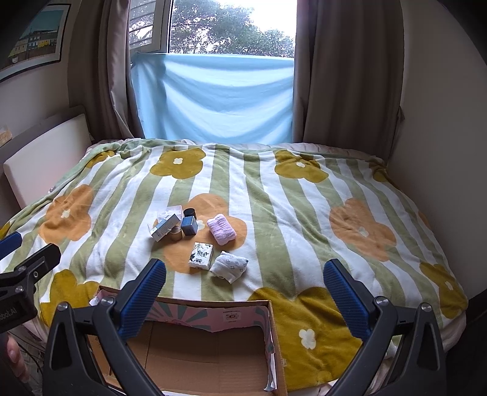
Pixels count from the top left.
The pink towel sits 0.473 m from the camera.
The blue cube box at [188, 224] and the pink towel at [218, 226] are 0.081 m apart.
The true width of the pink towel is 0.050 m.
